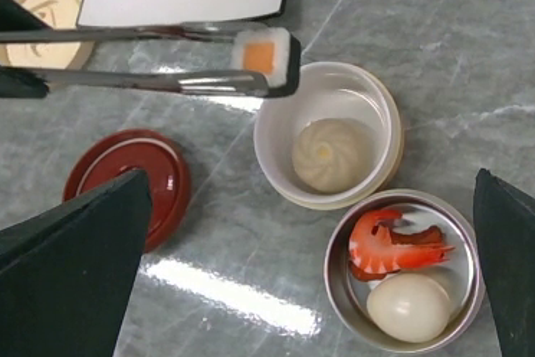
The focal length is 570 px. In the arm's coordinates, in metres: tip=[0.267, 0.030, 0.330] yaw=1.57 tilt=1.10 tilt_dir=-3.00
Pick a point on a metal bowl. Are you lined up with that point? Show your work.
Metal bowl: pixel (424, 210)
Where the gripper would land, going straight down: (431, 218)
Gap right in the picture ≈ -0.004 m
Gap up in the picture ≈ 0.005 m
Picture right, in the arm's axes = (cos(yaw), sin(yaw)) = (cos(1.57), sin(1.57)) = (0.001, 1.000)
Picture up, in the arm's axes = (-sin(yaw), cos(yaw)) = (-1.000, 0.001)
Move = gap right × picture right + gap up × picture up = -0.004 × (0.001, 1.000) + 0.005 × (-1.000, 0.001) = (-0.005, -0.004) m
Target = tip + move = (0.267, 0.030) + (-0.005, -0.004) = (0.262, 0.026) m
Length of the move = √((-0.005)² + (-0.004)²) = 0.006 m
Lined up (within 0.02 m)? 0.006 < 0.02, so yes
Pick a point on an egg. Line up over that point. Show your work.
Egg: pixel (409, 305)
Where the gripper would land, going straight down: (431, 218)
Gap right in the picture ≈ -0.014 m
Gap up in the picture ≈ -0.062 m
Picture right, in the arm's axes = (cos(yaw), sin(yaw)) = (cos(1.57), sin(1.57)) = (0.001, 1.000)
Picture up, in the arm's axes = (-sin(yaw), cos(yaw)) = (-1.000, 0.001)
Move = gap right × picture right + gap up × picture up = -0.014 × (0.001, 1.000) + (-0.062) × (-1.000, 0.001) = (0.062, -0.014) m
Target = tip + move = (0.267, 0.030) + (0.062, -0.014) = (0.329, 0.016) m
Length of the move = √(0.062² + (-0.014)²) = 0.064 m
Already lined up (within 0.02 m)? 0.064 ≥ 0.02, so no
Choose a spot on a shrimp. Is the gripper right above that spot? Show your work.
Shrimp: pixel (380, 251)
Where the gripper would land, going straight down: (431, 218)
Gap right in the picture ≈ -0.034 m
Gap up in the picture ≈ -0.024 m
Picture right, in the arm's axes = (cos(yaw), sin(yaw)) = (cos(1.57), sin(1.57)) = (0.001, 1.000)
Picture up, in the arm's axes = (-sin(yaw), cos(yaw)) = (-1.000, 0.001)
Move = gap right × picture right + gap up × picture up = -0.034 × (0.001, 1.000) + (-0.024) × (-1.000, 0.001) = (0.024, -0.034) m
Target = tip + move = (0.267, 0.030) + (0.024, -0.034) = (0.291, -0.004) m
Length of the move = √(0.024² + (-0.034)²) = 0.042 m
Lined up (within 0.02 m)? 0.042 ≥ 0.02, so no
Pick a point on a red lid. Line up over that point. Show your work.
Red lid: pixel (127, 150)
Where the gripper would land, going straight down: (431, 218)
Gap right in the picture ≈ -0.274 m
Gap up in the picture ≈ 0.062 m
Picture right, in the arm's axes = (cos(yaw), sin(yaw)) = (cos(1.57), sin(1.57)) = (0.001, 1.000)
Picture up, in the arm's axes = (-sin(yaw), cos(yaw)) = (-1.000, 0.001)
Move = gap right × picture right + gap up × picture up = -0.274 × (0.001, 1.000) + 0.062 × (-1.000, 0.001) = (-0.062, -0.274) m
Target = tip + move = (0.267, 0.030) + (-0.062, -0.274) = (0.205, -0.244) m
Length of the move = √((-0.062)² + (-0.274)²) = 0.281 m
Already lined up (within 0.02 m)? 0.281 ≥ 0.02, so no
